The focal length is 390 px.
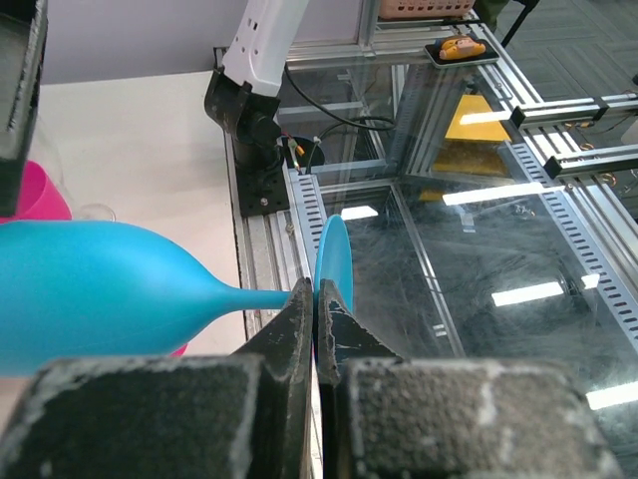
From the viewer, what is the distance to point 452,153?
640 mm

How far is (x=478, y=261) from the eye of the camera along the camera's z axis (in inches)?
20.87

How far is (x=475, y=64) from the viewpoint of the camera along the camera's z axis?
0.77 meters

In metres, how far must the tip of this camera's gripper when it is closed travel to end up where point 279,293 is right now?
0.03

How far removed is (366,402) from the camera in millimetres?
32

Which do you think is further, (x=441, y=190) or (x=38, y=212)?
(x=441, y=190)

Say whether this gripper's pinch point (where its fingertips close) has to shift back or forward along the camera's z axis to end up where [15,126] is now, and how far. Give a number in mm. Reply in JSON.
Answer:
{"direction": "forward", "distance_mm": 19}

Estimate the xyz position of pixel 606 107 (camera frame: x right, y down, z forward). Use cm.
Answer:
(51.4, -24.0, 69.3)

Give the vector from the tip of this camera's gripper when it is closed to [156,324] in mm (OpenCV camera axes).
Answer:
(-67, 17, 12)

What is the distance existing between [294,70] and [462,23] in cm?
41.6

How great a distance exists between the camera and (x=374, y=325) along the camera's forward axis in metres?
0.47

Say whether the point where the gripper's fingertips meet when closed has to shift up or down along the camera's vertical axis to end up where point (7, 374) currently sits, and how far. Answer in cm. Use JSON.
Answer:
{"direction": "down", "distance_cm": 4.1}

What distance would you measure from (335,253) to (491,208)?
484mm

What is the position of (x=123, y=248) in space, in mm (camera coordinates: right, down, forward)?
(-86, 4, 168)

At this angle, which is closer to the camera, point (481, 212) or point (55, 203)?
point (55, 203)

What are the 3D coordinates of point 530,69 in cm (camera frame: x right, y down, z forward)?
(123.8, -101.2, 227.5)

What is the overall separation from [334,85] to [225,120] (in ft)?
1.00

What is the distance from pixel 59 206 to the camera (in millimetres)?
383

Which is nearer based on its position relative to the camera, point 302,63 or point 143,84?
point 143,84

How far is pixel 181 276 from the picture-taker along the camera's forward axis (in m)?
0.17

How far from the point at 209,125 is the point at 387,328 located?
1.431 ft

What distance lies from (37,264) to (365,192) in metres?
0.47

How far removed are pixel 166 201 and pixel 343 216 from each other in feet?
0.84

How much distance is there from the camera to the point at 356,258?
1.708 ft

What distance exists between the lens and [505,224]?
22.37 inches

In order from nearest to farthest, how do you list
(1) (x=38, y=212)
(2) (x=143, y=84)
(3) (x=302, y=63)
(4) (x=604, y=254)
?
(1) (x=38, y=212)
(4) (x=604, y=254)
(2) (x=143, y=84)
(3) (x=302, y=63)

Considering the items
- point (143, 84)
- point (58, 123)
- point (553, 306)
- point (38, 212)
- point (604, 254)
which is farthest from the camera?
point (143, 84)
